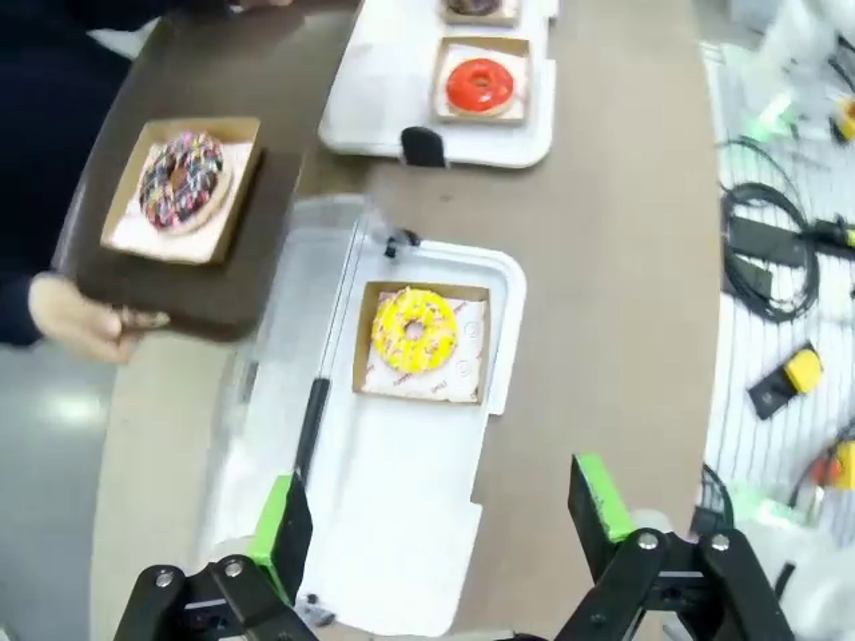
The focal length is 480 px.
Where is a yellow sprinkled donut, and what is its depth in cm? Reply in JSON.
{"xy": [422, 307], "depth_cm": 52.8}
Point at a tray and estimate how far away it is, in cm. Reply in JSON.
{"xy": [396, 517], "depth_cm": 51.3}
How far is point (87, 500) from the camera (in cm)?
159.5
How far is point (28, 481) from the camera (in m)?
1.65
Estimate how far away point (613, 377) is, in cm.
51.9
